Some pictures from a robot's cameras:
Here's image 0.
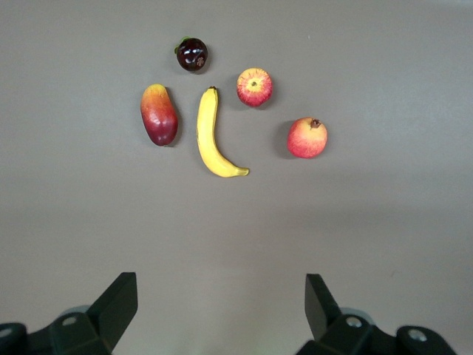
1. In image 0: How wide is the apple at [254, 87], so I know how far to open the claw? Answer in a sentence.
I'd estimate 6.6 cm.
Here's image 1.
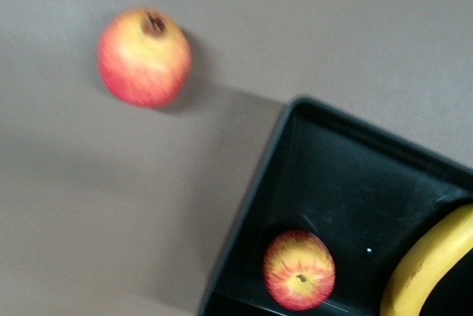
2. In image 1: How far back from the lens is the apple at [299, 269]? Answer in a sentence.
The depth is 36.6 cm.
